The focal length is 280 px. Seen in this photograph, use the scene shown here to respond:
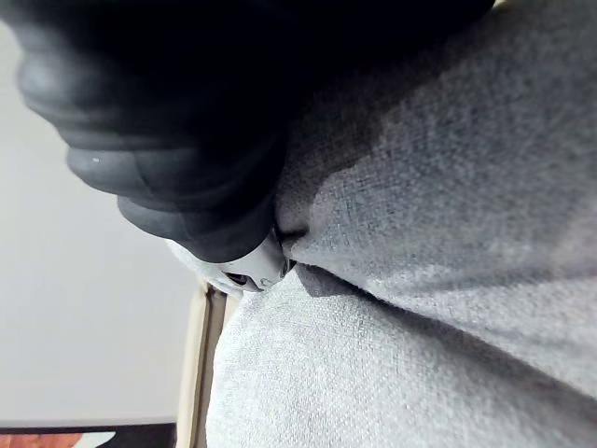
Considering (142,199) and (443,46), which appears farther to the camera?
(142,199)

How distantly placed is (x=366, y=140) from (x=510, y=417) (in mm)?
71

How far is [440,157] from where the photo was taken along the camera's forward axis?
0.204ft

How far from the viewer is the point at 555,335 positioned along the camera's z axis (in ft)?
0.200

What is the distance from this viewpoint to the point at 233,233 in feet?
0.231

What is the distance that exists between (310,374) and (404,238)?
0.049 meters

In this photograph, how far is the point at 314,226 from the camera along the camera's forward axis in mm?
73

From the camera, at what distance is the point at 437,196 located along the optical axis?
2.62 inches

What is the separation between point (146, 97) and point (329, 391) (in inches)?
3.22

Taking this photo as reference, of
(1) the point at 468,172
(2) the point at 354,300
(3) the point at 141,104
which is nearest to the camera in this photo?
(3) the point at 141,104

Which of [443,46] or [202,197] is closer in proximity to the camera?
[443,46]

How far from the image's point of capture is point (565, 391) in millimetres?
61

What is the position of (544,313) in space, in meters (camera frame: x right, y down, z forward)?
(0.055, 0.017, 0.062)

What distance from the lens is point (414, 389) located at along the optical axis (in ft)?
0.231

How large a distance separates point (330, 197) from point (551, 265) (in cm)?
4.9

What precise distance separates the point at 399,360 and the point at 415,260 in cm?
2.5

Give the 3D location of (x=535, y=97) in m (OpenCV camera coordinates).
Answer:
(0.044, -0.024, 0.050)

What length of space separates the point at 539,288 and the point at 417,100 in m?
0.050

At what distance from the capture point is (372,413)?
72mm

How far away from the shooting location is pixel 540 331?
63 millimetres

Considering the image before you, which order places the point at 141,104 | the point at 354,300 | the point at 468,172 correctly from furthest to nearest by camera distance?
1. the point at 354,300
2. the point at 468,172
3. the point at 141,104

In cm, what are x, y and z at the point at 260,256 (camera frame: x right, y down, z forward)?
(-1.0, 0.7, 9.0)

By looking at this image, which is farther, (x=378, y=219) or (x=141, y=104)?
(x=378, y=219)
